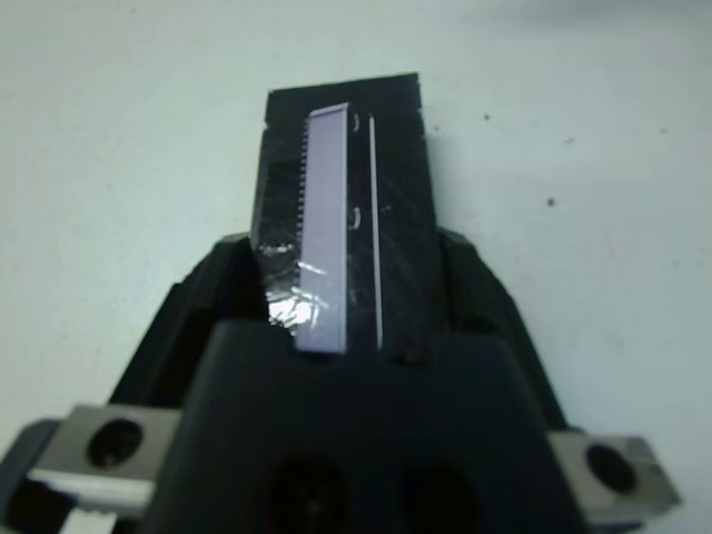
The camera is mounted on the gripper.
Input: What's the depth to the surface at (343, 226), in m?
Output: The depth is 0.092 m.
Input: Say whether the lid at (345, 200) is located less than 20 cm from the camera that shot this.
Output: yes
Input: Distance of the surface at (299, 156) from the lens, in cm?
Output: I'd estimate 10.4 cm.
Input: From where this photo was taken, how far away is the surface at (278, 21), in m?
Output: Looks like 0.166 m.
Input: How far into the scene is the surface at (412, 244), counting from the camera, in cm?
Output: It's about 8.8 cm away.
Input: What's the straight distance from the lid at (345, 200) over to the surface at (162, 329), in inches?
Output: ~2.3 in
